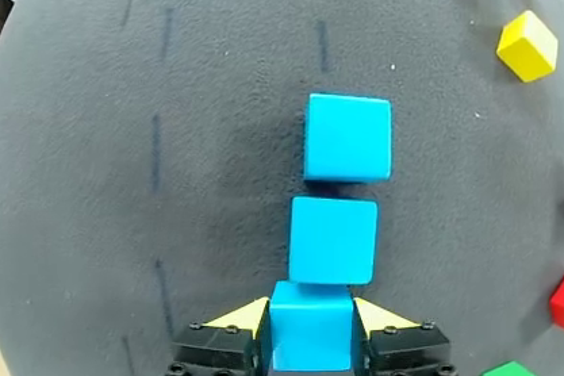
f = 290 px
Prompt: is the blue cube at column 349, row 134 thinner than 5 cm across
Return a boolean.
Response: true

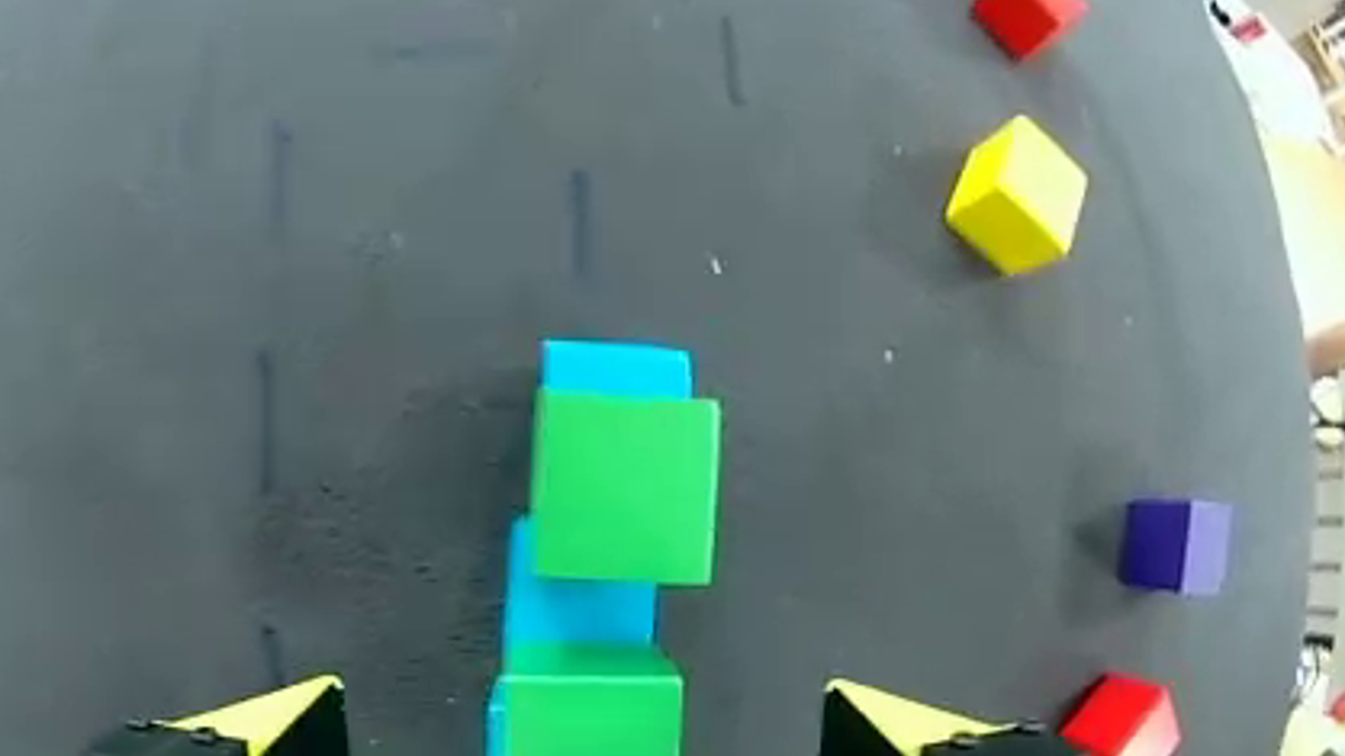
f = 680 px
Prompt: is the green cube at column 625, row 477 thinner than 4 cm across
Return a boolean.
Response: true

